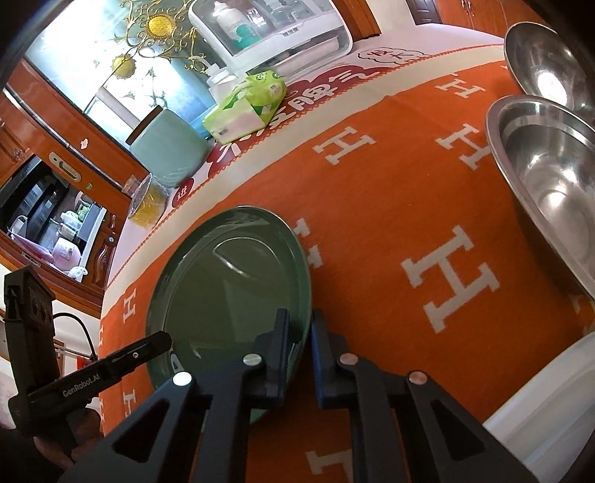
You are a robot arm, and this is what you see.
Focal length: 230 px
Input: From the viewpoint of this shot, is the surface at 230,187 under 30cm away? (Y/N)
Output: Y
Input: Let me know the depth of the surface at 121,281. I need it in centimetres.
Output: 32.3cm
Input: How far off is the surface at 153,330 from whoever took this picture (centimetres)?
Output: 17.9cm
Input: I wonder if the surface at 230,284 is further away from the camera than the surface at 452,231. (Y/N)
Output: Y
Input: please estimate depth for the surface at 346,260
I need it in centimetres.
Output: 13.7cm
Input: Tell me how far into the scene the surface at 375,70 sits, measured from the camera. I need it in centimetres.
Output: 24.7cm
